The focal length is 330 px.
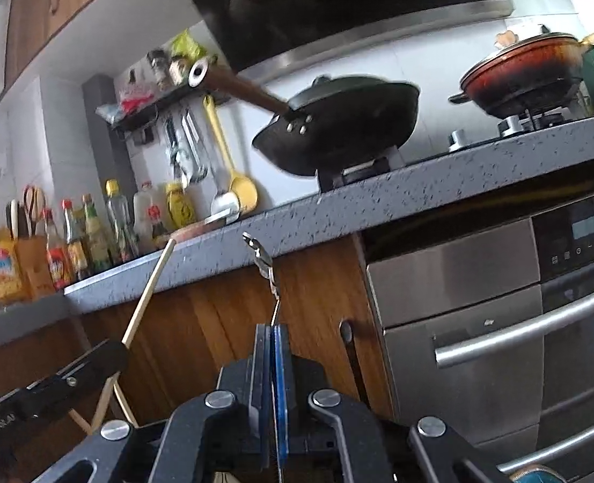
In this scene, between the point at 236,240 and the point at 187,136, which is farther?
the point at 187,136

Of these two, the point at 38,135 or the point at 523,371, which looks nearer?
the point at 523,371

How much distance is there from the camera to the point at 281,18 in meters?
0.744

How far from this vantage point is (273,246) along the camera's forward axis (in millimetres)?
337

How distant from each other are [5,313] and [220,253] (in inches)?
12.97

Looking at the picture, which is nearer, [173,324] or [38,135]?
[173,324]

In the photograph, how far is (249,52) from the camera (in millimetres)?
802

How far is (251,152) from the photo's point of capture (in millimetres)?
944

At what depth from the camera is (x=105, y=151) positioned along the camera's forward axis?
0.965 metres

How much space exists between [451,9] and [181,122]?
0.880 m

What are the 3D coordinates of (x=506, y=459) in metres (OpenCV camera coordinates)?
(0.316, 0.308, 0.331)

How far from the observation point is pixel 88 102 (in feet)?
3.143

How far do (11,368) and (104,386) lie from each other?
1.157ft

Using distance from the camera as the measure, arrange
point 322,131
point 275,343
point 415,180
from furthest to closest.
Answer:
1. point 322,131
2. point 415,180
3. point 275,343

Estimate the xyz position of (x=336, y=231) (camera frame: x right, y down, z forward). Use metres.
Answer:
(0.039, -0.010, 0.320)

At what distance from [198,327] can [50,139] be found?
0.872m

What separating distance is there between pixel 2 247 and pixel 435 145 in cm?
120.7

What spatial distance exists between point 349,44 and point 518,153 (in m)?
0.697

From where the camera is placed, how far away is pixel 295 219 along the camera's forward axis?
32.8cm

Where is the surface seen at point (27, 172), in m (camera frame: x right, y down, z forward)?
(-0.881, -0.243, 0.805)

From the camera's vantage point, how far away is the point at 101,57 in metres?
0.864

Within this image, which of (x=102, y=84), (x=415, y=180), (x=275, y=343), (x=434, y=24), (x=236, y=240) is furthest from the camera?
(x=102, y=84)

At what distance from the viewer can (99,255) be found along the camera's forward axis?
78.1cm
